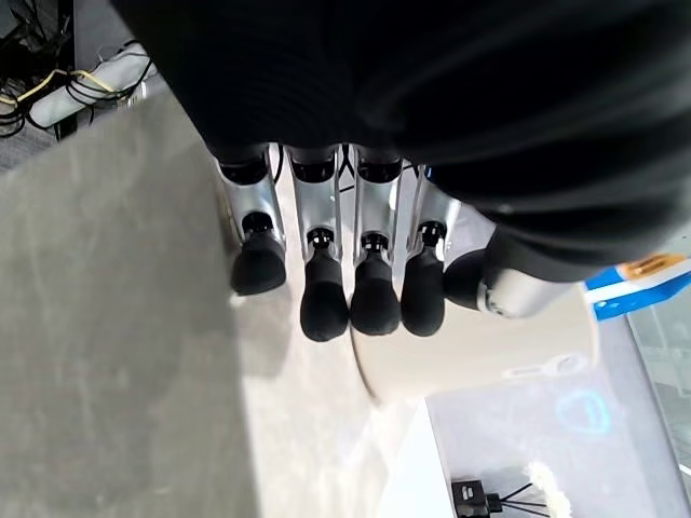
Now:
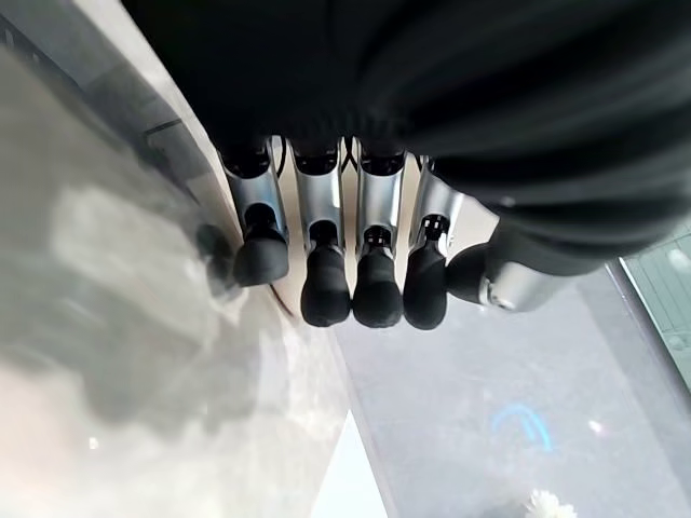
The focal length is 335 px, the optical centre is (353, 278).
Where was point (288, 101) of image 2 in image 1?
on the gripper
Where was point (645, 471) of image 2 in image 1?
[628, 469]
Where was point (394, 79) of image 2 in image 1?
on the gripper
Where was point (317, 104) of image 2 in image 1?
on the gripper
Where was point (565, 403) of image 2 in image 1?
[572, 411]
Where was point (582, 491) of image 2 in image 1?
[575, 472]
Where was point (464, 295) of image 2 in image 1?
on the gripper
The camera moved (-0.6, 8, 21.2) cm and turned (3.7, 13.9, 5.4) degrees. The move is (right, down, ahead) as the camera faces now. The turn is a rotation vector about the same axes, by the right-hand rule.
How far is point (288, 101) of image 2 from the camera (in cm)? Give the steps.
Match in image 1: it moves with the camera, so can't triangulate
Depth ≈ 6.9 cm
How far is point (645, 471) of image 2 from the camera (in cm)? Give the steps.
Match in image 1: (628, 469)
Lens distortion: small
With the camera's turn undone = (628, 469) rotated by (-3.7, -13.9, -5.4) degrees = (534, 446)
Shift in x = 534 - 645 = -111 px
Pixels from centre = 534 - 353 = 181 px
Depth = (focal length · move right - pixels from centre · move ahead) / shift = (335 · (-0.6) - 181 · 21.2) / (-111) = (-201 - 3837.2) / (-111) = -4038.2 / (-111) = 36.4 cm
